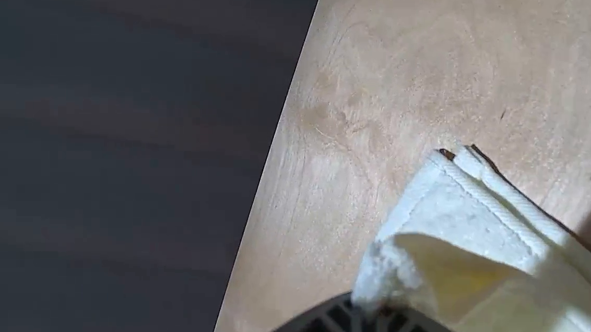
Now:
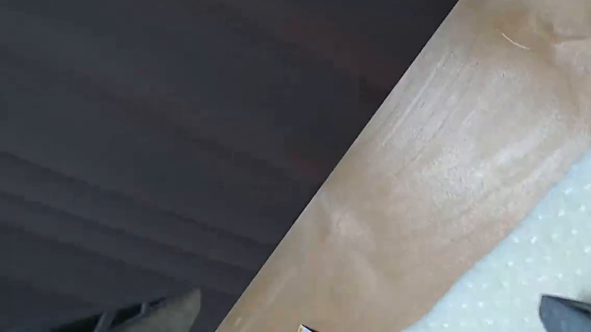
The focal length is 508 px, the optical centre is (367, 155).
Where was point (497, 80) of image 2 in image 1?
[319, 169]
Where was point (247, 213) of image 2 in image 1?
[205, 327]
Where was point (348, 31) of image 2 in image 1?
[245, 129]
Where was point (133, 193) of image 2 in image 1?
out of view
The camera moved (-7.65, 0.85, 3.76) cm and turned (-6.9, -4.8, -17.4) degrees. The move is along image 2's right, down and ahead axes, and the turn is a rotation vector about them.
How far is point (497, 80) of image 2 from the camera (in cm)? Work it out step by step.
Match in image 1: (319, 169)
Lens distortion: small
Without the rotation = (319, 169) rotated by (6.9, 4.8, 17.4) degrees = (368, 100)
Shift in x = 368 - 497 = -129 px
Pixels from centre = 368 - 367 = 1 px
Depth = (focal length · move right - pixels from centre · move ahead) / shift = (508 · (-7.65) - 1 · 3.76) / (-129) = (-3886.2 - 3.76) / (-129) = -3889.96 / (-129) = 30.2 cm
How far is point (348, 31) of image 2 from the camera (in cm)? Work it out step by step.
Match in image 1: (245, 129)
Lens distortion: small
Without the rotation = (245, 129) rotated by (6.9, 4.8, 17.4) degrees = (309, 40)
Shift in x = 309 - 348 = -39 px
Pixels from centre = 309 - 367 = -58 px
Depth = (focal length · move right - pixels from centre · move ahead) / shift = (508 · (-7.65) - (-58) · 3.76) / (-39) = (-3886.2 - (-218.08)) / (-39) = -3668.12 / (-39) = 94.1 cm
